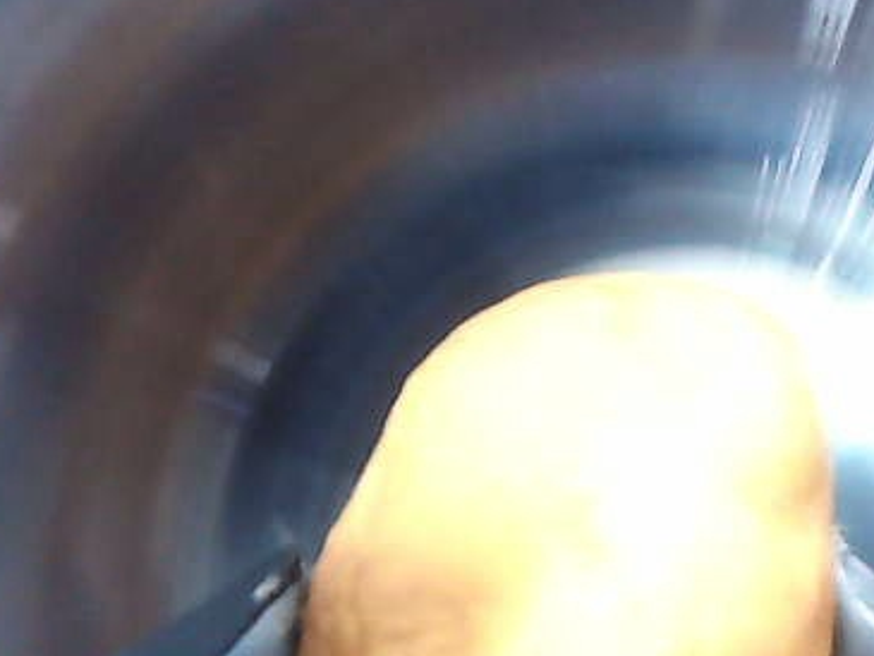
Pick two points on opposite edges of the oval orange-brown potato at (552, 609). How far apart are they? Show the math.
Real size ≈ 5.3 cm
Edges: (307, 609), (832, 609)
Size in the image = 832 − 307 = 525 px
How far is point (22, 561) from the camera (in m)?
0.168
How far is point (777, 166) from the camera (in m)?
0.210
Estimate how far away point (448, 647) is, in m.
0.095
